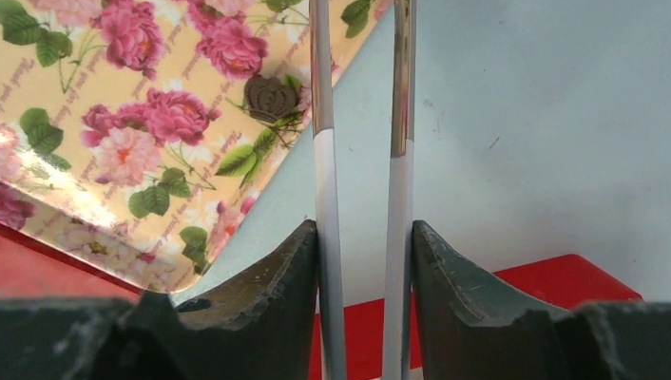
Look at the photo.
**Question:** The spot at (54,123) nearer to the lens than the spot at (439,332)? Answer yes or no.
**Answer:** no

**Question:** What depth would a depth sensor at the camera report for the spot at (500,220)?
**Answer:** 26.7 centimeters

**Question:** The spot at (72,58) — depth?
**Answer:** 21.0 centimeters

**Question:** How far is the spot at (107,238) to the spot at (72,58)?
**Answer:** 9.8 centimeters

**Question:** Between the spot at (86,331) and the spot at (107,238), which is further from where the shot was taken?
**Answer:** the spot at (107,238)

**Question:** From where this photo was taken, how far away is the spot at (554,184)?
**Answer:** 26.4 centimeters

